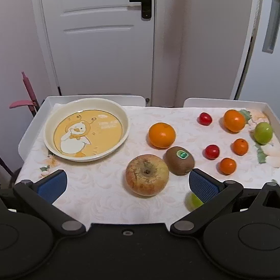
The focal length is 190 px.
Q: Would the big yellowish apple at [147, 175] go between two walls 45mm apart? (yes/no)
A: No.
Q: Roughly how far is the round yellow duck plate at [49, 127] from the kiwi at [179, 161] in the actual scene?
A: 296mm.
Q: Guess how far the round yellow duck plate at [49, 127] is from the lens.
A: 416mm.
Q: Which has the larger depth value, the big yellowish apple at [147, 175] or the white door at [100, 22]?
A: The white door.
Q: For this image, determine the depth of the table at [92, 196].
A: 319mm.
Q: What distance separates the kiwi at [179, 161] from the camera?
A: 333mm.
